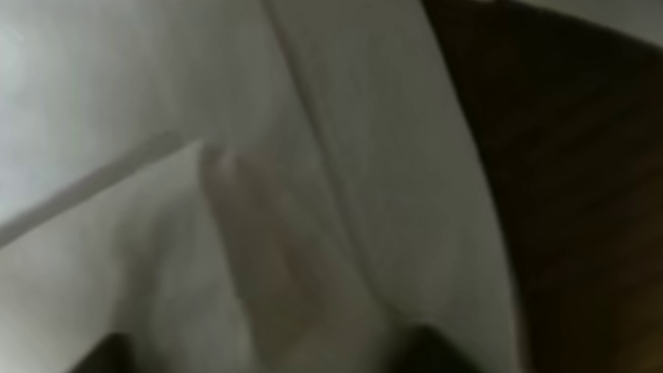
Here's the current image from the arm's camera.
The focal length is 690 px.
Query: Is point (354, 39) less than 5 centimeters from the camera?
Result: no
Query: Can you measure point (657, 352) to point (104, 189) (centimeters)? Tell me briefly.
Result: As the crow flies, point (657, 352) to point (104, 189) is 8.3 centimeters.
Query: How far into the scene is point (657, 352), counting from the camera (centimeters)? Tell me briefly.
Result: The range from the camera to point (657, 352) is 9.8 centimeters.
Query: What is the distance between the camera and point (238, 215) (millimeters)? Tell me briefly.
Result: The estimated depth of point (238, 215) from the camera is 102 millimeters.
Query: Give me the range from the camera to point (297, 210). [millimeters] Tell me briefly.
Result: In camera coordinates, point (297, 210) has a depth of 101 millimeters.
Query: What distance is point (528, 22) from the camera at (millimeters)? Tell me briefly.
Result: The distance between the lens and point (528, 22) is 96 millimeters.
